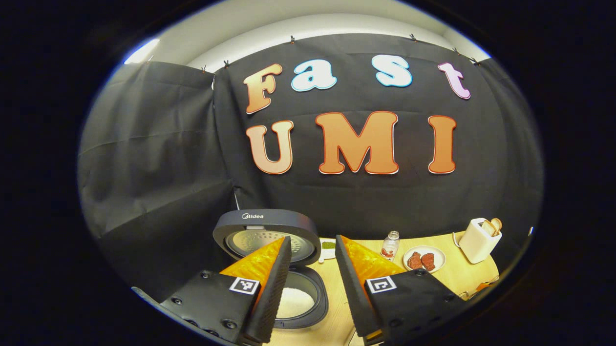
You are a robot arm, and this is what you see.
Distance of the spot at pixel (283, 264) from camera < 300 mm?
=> yes
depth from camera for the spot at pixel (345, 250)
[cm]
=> approx. 11.3 cm
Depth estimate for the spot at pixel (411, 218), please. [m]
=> approx. 0.597 m
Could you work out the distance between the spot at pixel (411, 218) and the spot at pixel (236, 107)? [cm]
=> approx. 128.9 cm
